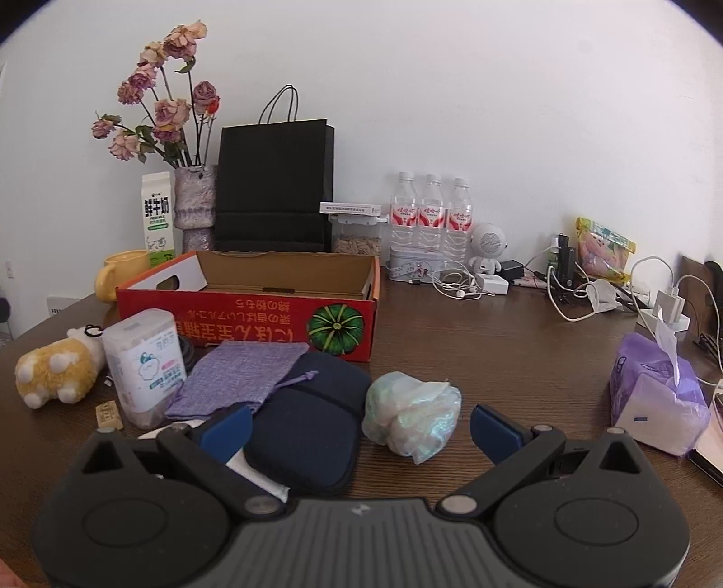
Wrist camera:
which is nearer, the spot at (184, 234) or the spot at (648, 374) -> the spot at (648, 374)
What distance is there between the spot at (551, 369) and the spot at (462, 174) (centimeters)? Round it. Don't use digits. -> fifty-two centimetres
Is the spot at (462, 174) or the spot at (520, 478) the nearer one? -> the spot at (520, 478)
Which sits further from the lens, the spot at (624, 329) or the spot at (551, 369)? -> the spot at (624, 329)
Next, the distance between the spot at (184, 234) and the spot at (624, 329). (Unit: centimeters) Round it. Don't use digits. -> ninety-nine centimetres
For this image, determine the depth of the spot at (606, 203). (Unit: centimeters) Round it. Don't use digits. -> sixty-seven centimetres
Compute the norm of the vector from the spot at (606, 203) to the spot at (648, 374). (Unit: centimeters) Round it. Don't use digits. -> seventy-one centimetres
